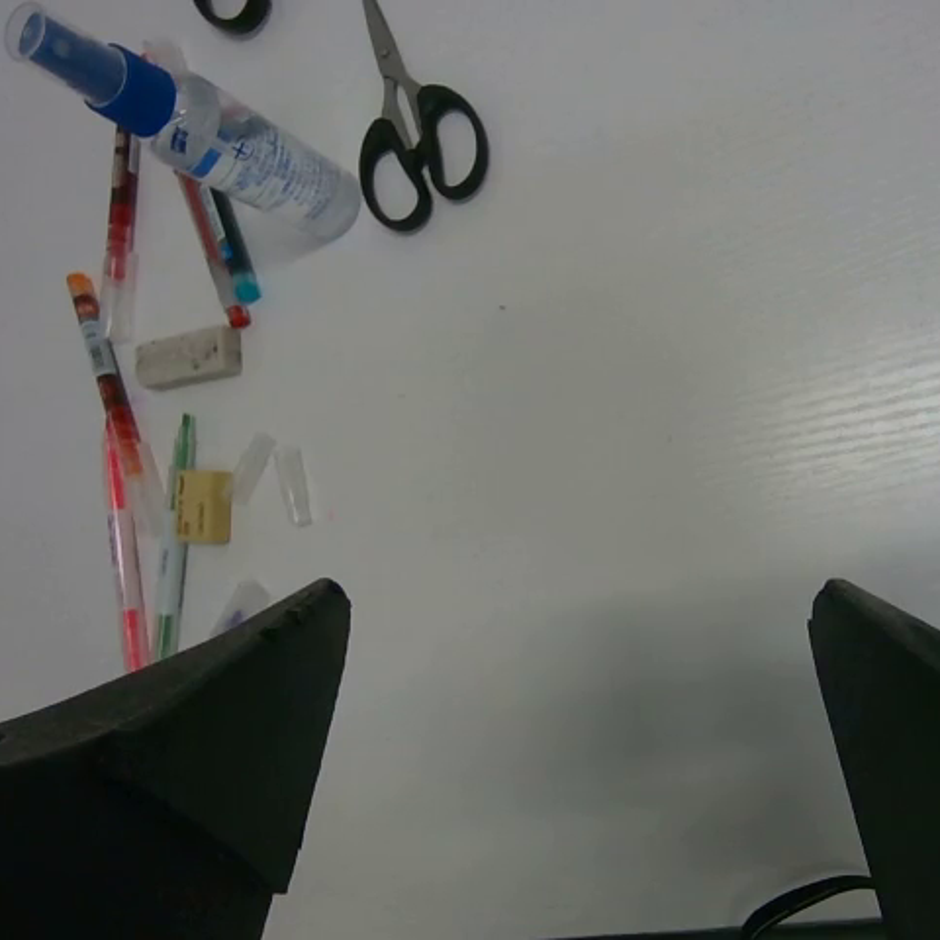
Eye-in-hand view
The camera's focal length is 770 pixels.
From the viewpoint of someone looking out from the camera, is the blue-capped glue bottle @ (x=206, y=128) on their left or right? left
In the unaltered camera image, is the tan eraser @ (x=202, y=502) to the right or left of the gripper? left
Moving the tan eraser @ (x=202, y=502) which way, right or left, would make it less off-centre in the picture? right
